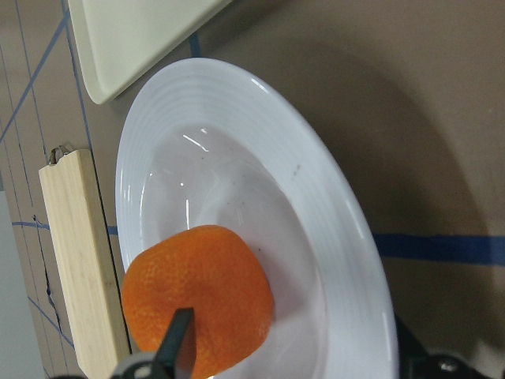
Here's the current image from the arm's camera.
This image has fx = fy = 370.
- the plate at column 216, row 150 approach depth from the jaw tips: 4.2 centimeters
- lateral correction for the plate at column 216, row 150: Left
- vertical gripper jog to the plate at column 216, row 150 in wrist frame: 7.4 centimeters up
